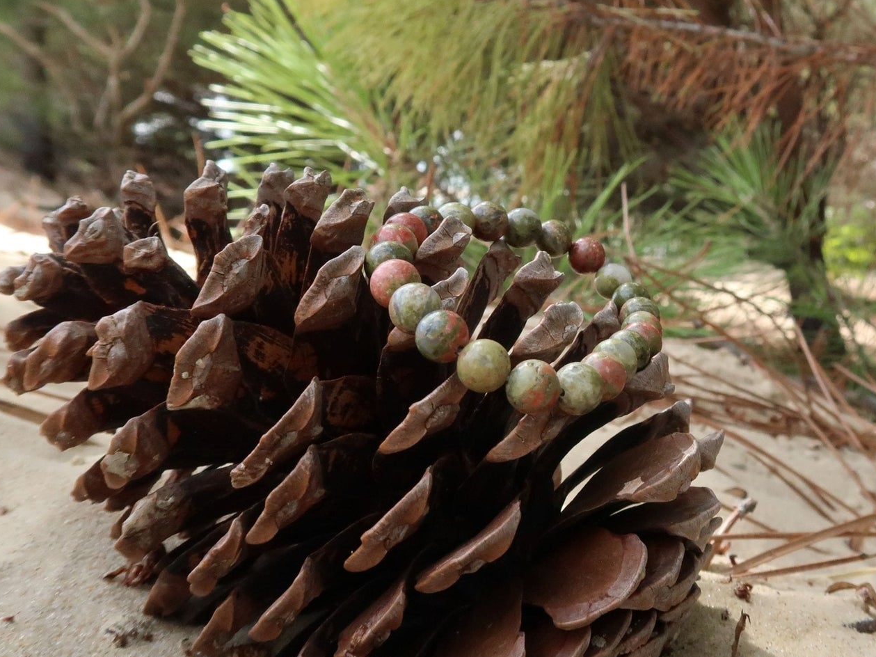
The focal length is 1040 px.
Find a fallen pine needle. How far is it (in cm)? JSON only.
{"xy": [826, 535], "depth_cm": 27.3}
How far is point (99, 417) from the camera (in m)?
0.23
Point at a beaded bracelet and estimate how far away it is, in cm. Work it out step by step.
Location: (491, 354)
Opposite edges: (368, 251), (646, 364)
Apparent size = √((646 − 368)² + (364 − 251)²) = 300 px
Real size ≈ 6.3 cm
Distance from the camera = focal length × real size / apparent size = 1040 × 6.3 / 300 = 21.8 cm
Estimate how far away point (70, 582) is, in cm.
24.4
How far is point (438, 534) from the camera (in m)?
0.23
